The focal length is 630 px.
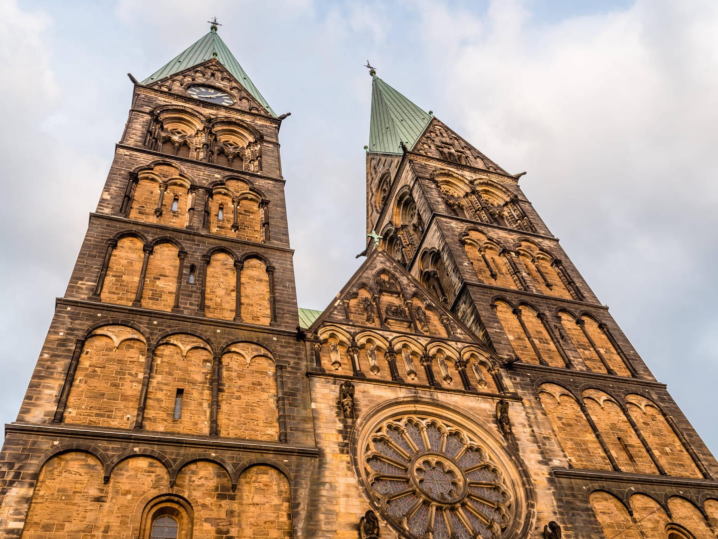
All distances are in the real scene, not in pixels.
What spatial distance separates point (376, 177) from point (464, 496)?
22.2 m

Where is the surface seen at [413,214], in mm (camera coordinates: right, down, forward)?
(2268, -2288, 26213)

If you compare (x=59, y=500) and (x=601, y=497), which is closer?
(x=59, y=500)

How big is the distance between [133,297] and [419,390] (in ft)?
22.8

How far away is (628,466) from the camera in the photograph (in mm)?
15117

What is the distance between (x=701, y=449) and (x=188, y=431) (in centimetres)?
1283

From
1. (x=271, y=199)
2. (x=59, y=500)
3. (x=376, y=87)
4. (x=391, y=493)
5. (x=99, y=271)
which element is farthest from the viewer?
(x=376, y=87)

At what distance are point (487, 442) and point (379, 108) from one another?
89.5 ft

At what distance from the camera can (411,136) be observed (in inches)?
1227

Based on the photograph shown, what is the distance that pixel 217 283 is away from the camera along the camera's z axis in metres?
15.8

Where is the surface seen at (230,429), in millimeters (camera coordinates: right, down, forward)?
(-2472, 3087, 12170)

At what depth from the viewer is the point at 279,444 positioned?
39.5ft

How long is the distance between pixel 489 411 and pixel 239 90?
17.9 metres

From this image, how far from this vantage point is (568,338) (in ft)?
61.6

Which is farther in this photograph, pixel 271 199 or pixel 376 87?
pixel 376 87

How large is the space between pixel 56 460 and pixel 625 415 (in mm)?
13502

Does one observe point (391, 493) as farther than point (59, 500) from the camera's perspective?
Yes

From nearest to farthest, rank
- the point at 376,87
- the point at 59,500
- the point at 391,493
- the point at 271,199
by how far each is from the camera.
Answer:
the point at 59,500 → the point at 391,493 → the point at 271,199 → the point at 376,87

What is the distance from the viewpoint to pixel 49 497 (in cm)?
999

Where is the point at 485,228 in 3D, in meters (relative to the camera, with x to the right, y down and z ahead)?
(4.70, -1.51, 23.44)

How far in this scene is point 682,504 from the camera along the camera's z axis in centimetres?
1440

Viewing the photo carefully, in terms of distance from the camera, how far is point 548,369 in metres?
17.1

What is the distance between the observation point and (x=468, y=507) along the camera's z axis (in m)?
12.7
